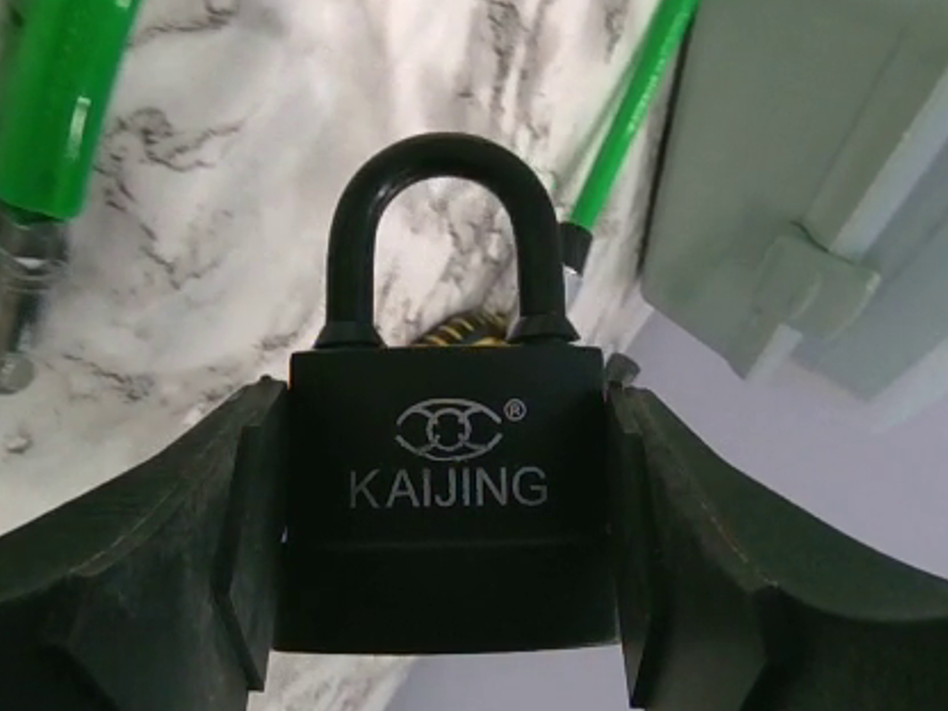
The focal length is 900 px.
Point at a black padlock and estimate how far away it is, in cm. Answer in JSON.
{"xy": [445, 472], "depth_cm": 13.5}
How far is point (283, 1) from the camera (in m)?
0.159
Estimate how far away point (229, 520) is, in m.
0.108
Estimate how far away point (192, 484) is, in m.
0.098
